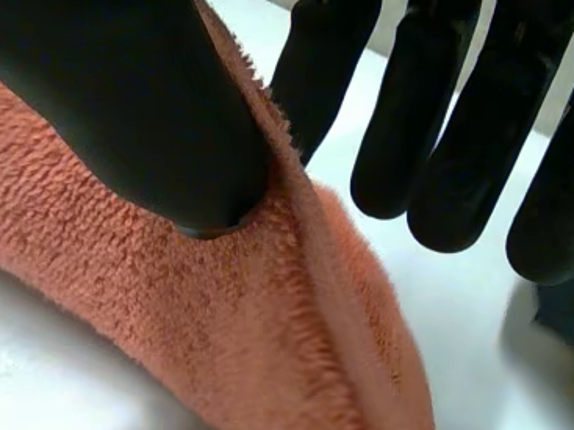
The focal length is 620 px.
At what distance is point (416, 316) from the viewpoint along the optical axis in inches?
9.73

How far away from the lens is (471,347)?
23.9 cm

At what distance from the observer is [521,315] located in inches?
10.42

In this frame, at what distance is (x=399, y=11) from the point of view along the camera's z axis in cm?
63.8

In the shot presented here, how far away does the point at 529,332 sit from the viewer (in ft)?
0.840

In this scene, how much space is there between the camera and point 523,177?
1.475ft
